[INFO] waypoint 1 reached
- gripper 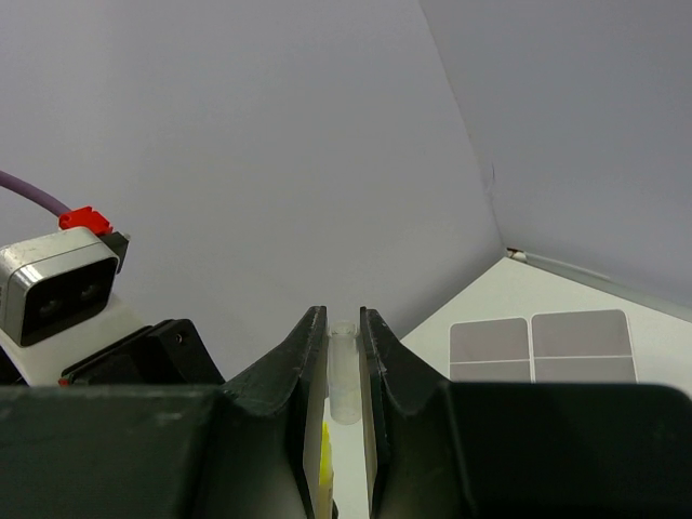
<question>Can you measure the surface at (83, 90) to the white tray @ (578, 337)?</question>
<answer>The distance is about 642 millimeters.</answer>
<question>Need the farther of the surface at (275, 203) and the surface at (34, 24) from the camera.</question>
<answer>The surface at (275, 203) is further.</answer>
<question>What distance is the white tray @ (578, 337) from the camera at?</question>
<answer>It's 484 millimeters away.</answer>
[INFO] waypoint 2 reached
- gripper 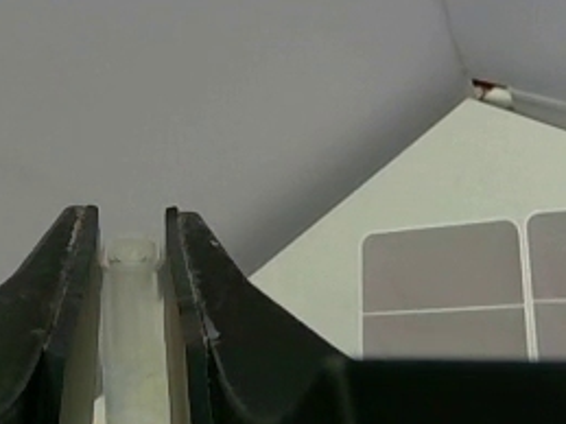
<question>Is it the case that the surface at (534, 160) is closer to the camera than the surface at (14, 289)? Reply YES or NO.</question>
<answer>NO</answer>
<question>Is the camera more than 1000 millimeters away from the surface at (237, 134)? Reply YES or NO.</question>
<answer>NO</answer>
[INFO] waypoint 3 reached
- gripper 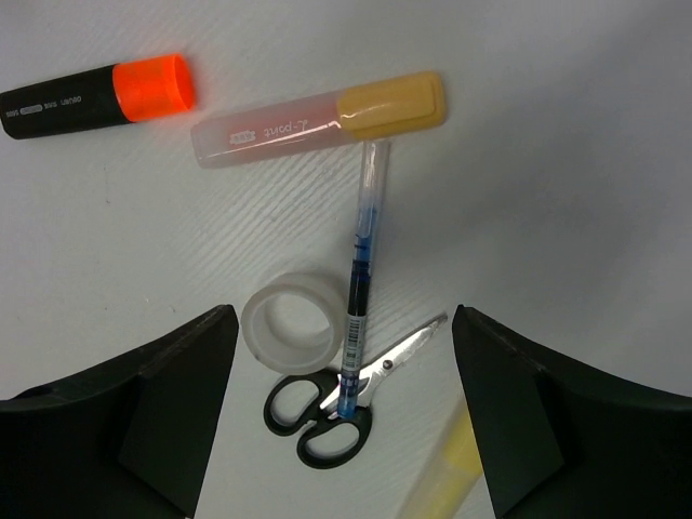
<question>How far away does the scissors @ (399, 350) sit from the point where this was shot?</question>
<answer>It's roughly 222 millimeters from the lens.</answer>
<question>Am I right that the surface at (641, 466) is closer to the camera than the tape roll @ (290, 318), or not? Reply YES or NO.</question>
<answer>YES</answer>
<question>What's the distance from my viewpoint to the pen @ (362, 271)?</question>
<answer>208 millimeters from the camera.</answer>
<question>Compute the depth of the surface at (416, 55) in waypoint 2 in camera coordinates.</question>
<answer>Approximately 844 millimeters.</answer>
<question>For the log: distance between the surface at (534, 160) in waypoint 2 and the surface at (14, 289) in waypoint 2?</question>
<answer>Around 709 millimeters.</answer>
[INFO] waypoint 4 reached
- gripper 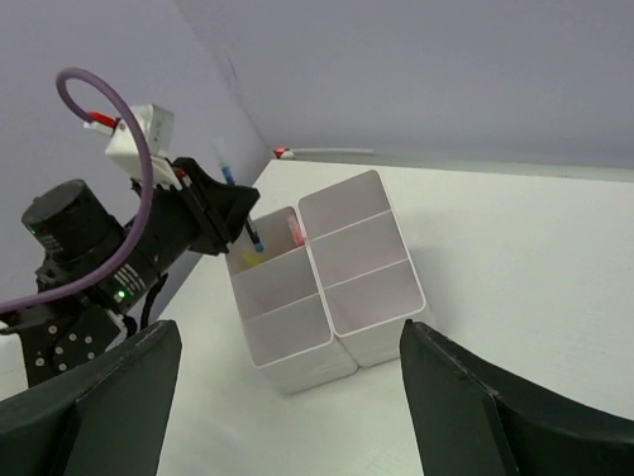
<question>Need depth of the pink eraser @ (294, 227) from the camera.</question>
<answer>Around 521 millimeters.</answer>
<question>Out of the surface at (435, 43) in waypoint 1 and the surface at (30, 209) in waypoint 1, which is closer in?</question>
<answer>The nearer one is the surface at (30, 209) in waypoint 1.</answer>
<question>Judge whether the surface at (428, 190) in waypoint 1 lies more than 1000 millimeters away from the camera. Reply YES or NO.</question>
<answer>NO</answer>
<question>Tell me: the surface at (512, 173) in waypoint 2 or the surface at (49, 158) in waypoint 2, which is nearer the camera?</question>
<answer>The surface at (49, 158) in waypoint 2 is nearer the lens.</answer>
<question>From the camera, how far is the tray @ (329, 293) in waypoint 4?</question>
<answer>Maybe 512 millimeters.</answer>
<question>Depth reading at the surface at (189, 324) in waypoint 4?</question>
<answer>The camera is 701 millimeters from the surface at (189, 324) in waypoint 4.</answer>
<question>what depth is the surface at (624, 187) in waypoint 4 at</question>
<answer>The depth is 548 millimeters.</answer>
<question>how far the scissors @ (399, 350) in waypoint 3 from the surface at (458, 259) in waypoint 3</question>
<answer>That's roughly 57 millimeters.</answer>
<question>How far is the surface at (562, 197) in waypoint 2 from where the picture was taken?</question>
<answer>Maybe 723 millimeters.</answer>
